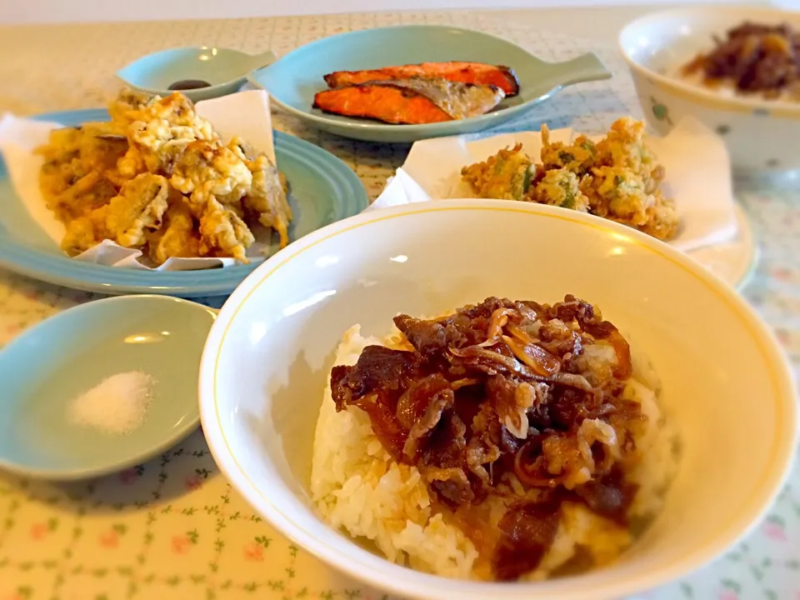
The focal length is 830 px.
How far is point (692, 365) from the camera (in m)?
0.32
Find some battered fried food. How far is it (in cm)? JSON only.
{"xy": [161, 182], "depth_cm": 43.8}
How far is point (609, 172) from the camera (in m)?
0.43
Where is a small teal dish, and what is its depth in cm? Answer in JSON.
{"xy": [415, 50], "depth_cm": 64.4}
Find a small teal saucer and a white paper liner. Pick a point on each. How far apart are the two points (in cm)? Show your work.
Small teal saucer: pixel (195, 69), depth ≈ 62.2 cm
White paper liner: pixel (672, 151), depth ≈ 46.3 cm
Gap in the image plane ≈ 31.8 cm
Depth gap = 62.2 - 46.3 = 15.9 cm
Total distance = √(gap in the image plane² + depth gap²) = √(31.8² + 15.9²) = 35.6 cm
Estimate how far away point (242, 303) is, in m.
0.32
